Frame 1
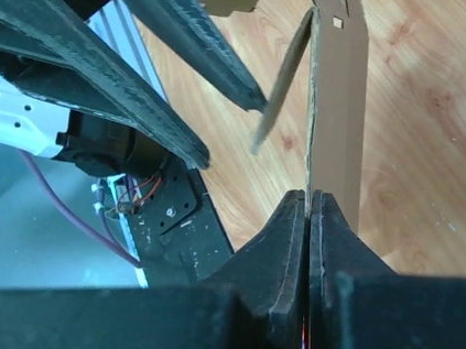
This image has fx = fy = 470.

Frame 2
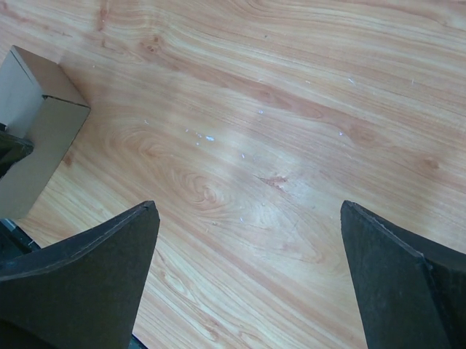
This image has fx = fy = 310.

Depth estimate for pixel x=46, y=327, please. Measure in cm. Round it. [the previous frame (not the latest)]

4cm

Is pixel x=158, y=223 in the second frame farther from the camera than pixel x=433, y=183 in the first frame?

no

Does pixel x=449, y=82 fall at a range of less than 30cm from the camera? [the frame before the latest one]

no

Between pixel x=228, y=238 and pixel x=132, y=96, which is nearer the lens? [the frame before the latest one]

pixel x=132, y=96

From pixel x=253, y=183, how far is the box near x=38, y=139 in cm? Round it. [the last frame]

24cm

